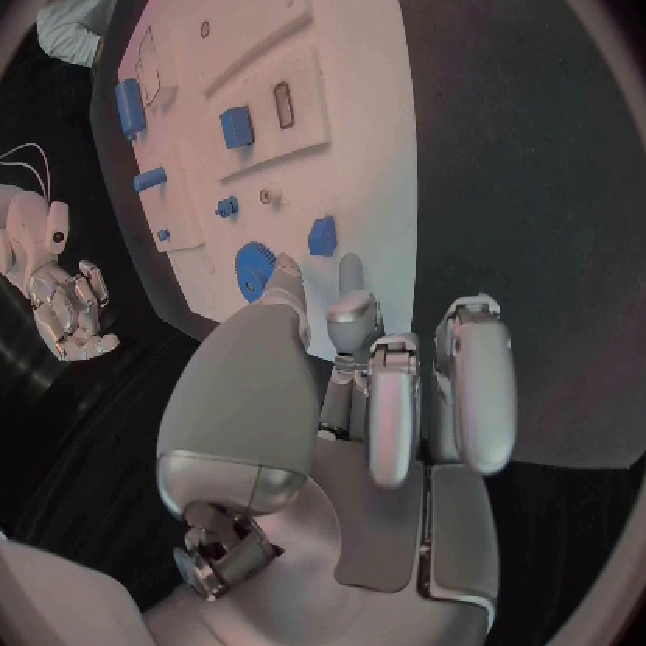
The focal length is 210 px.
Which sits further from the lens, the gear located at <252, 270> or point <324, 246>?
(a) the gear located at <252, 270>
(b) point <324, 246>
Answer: a
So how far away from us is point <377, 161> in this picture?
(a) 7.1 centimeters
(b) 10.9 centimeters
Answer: b
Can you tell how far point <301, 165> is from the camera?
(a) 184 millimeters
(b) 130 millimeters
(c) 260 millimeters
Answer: b
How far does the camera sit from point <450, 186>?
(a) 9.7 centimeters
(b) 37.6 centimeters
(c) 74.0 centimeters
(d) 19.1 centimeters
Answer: a
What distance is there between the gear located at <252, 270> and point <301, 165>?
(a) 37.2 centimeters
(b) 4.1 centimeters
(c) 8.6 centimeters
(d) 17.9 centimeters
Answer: c
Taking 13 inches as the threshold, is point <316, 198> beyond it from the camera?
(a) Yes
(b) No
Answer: b
